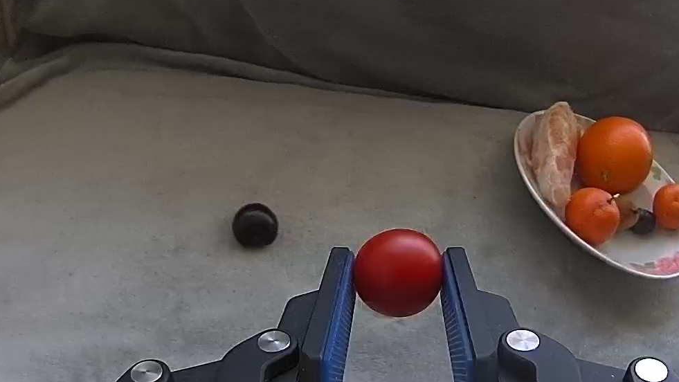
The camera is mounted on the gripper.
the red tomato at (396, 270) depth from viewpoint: 0.107m
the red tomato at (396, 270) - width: 0.024m
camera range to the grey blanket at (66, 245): 0.169m
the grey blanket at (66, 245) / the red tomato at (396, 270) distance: 0.185m
